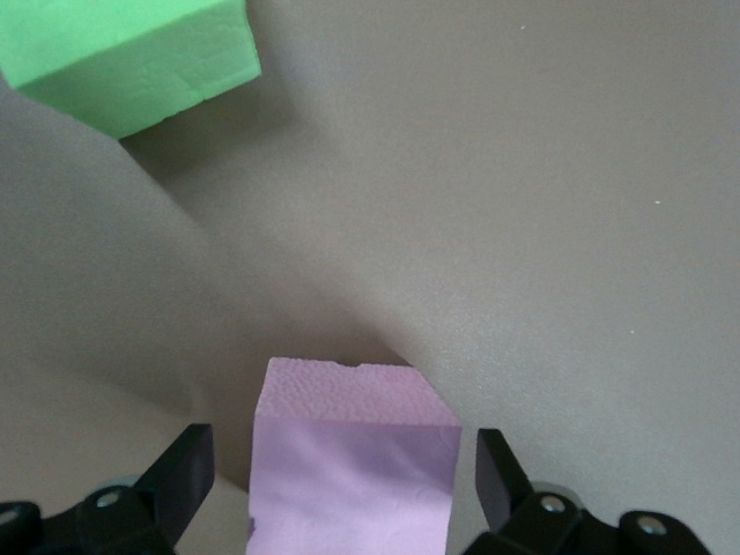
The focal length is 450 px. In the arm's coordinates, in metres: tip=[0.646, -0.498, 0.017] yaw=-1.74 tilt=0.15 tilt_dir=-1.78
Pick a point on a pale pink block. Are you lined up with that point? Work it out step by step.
Pale pink block: pixel (355, 448)
Where the gripper would land: (345, 451)
Error right in the picture ≈ 0.000 m
Error up in the picture ≈ 0.020 m
Picture right, in the arm's axes = (cos(yaw), sin(yaw)) = (cos(-1.74), sin(-1.74)) = (-0.168, -0.986)
Picture up, in the arm's axes = (-sin(yaw), cos(yaw)) = (0.986, -0.168)
Move = error right × picture right + error up × picture up = 0.000 × (-0.168, -0.986) + 0.020 × (0.986, -0.168) = (0.020, -0.003) m
Goal = tip + move = (0.646, -0.498) + (0.020, -0.003) = (0.666, -0.501) m
Distance to move = √(0.020² + (-0.003)²) = 0.02022 m
Lined up (within 0.02 m)? 0.02022 ≥ 0.02, so no
